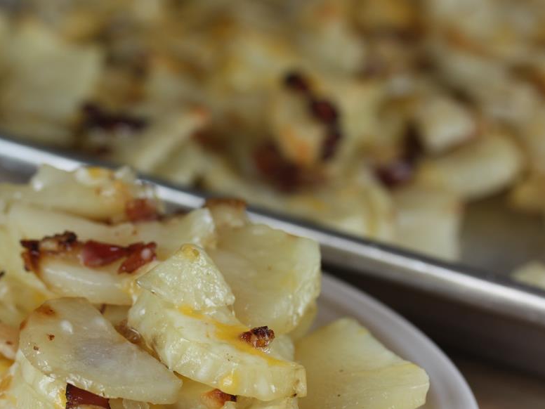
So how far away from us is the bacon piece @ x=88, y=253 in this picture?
36.6cm
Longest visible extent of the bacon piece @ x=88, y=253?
3.1cm
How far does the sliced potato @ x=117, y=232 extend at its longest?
5.0cm
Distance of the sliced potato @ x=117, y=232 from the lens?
37.7cm
